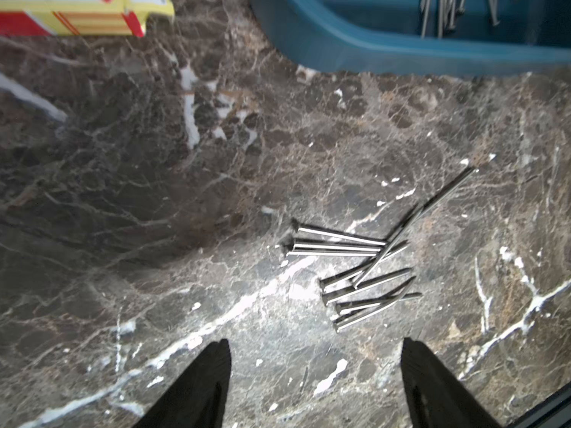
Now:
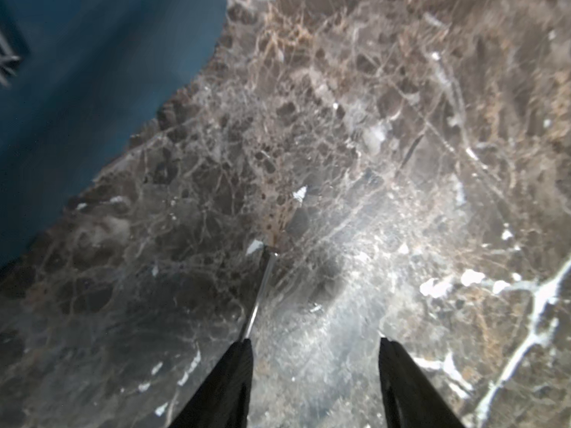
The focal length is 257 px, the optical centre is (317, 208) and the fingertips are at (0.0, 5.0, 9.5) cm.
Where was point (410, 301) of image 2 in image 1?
[494, 250]
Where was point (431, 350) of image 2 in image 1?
[486, 287]
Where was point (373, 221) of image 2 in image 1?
[505, 195]
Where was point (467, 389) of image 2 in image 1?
[486, 328]
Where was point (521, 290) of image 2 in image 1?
[530, 289]
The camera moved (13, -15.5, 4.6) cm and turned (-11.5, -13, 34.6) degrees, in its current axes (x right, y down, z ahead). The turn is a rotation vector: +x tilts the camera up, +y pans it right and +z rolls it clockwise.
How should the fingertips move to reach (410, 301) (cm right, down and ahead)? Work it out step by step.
Same point in image 1: (494, 250)
Lens distortion: small
Without the rotation = (494, 250) rotated by (11.5, 13, -34.6) degrees = (576, 49)
Parallax in y = 49 - 301 = -252 px
Pixels from centre = 49 - 208 = -159 px
Depth = (focal length * move down - pixels from centre * move ahead) / parallax = (257 * (-15.5) - (-159) * 4.6) / (-252) = (-3983.5 - (-731.4)) / (-252) = -3252.1 / (-252) = 12.9 cm
Right of the camera: about 4.7 cm
Down from the camera: about 4.4 cm
From the fingertips = (right, down, depth) - fingertips = (4.7, 4.4, 12.9) - (0.0, 5.0, 9.5) = (4.7, -0.6, 3.4) cm
Would closing now pinch that exact spot? no
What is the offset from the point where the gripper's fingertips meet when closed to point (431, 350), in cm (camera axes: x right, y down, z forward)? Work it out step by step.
Same point in image 1: (486, 287)
Lens distortion: small
Without the rotation = (486, 287) rotated by (11.5, 13, -34.6) degrees = (587, 95)
Parallax in y = 95 - 350 = -255 px
Pixels from centre = 95 - 208 = -113 px
Depth = (focal length * move down - pixels from centre * move ahead) / parallax = (257 * (-15.5) - (-113) * 4.6) / (-255) = (-3983.5 - (-519.8)) / (-255) = -3463.7 / (-255) = 13.6 cm
Right of the camera: about 6.1 cm
Down from the camera: about 7.1 cm
From the fingertips = (right, down, depth) - fingertips = (6.1, 7.1, 13.6) - (0.0, 5.0, 9.5) = (6.1, 2.1, 4.1) cm
Would closing now pinch that exact spot? no
